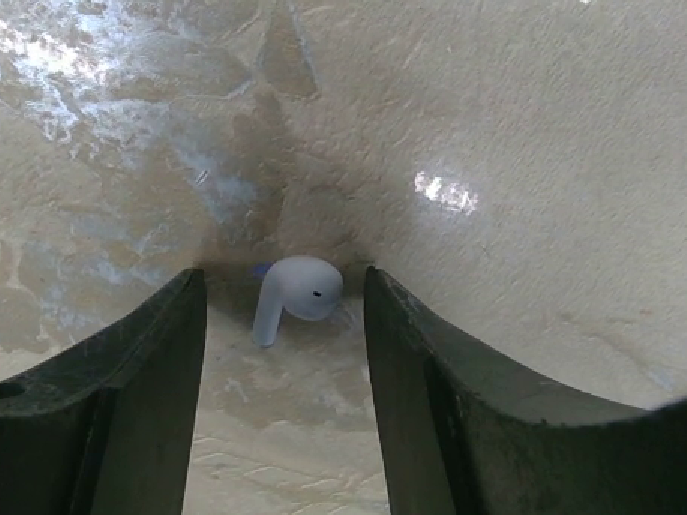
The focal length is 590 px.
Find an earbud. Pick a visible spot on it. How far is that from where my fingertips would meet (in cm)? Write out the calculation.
Where the fingertips would meet: pixel (283, 281), depth ≈ 14.9 cm
Earbud: pixel (302, 284), depth ≈ 14.9 cm
Ahead = object depth - fingertip depth = 14.9 - 14.9 = 0.0 cm
Right of the fingertips ≈ 0.5 cm
Down from the fingertips ≈ 0.1 cm
Straight-line distance = √(ahead² + right² + down²) = √(0.0² + 0.5² + 0.1²) = 0.5 cm
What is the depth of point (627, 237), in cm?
14.4
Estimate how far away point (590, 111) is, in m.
0.130
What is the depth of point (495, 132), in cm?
13.3
